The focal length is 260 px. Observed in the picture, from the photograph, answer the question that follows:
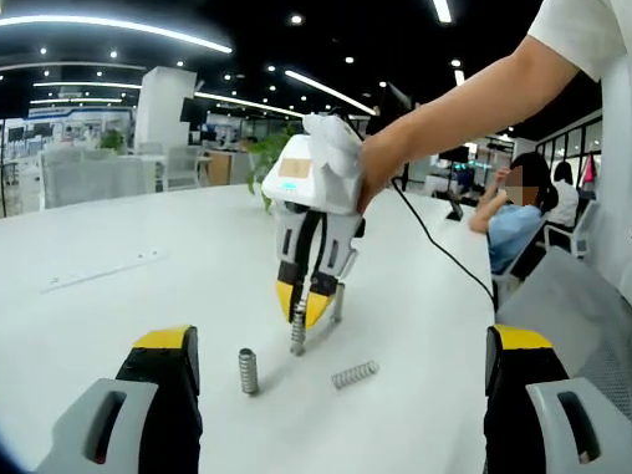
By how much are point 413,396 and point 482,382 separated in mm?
95

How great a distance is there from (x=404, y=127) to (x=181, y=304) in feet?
1.23

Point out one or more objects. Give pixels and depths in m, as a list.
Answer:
- held pin (296, 331): 0.280 m
- loose spring (355, 373): 0.264 m
- standing pin (249, 371): 0.212 m

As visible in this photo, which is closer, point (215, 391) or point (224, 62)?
point (215, 391)

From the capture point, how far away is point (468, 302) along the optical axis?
1.383ft

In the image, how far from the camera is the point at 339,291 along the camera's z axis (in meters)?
0.34

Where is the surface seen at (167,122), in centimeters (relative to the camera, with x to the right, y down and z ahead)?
(-318.6, -231.2, 451.7)

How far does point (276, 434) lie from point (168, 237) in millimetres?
526

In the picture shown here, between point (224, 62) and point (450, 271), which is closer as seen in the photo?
point (450, 271)

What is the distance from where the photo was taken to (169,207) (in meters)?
0.80

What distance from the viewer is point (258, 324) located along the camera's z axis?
33.5cm

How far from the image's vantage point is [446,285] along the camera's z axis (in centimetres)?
48.7

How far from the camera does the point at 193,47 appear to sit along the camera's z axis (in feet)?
11.86

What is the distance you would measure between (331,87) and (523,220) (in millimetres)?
5414

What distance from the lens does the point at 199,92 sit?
5348mm

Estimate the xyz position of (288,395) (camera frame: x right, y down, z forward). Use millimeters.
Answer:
(-31, 159, 229)

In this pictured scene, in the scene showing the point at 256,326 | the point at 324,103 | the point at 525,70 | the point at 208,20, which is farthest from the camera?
the point at 324,103

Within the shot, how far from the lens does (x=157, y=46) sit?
3269 mm
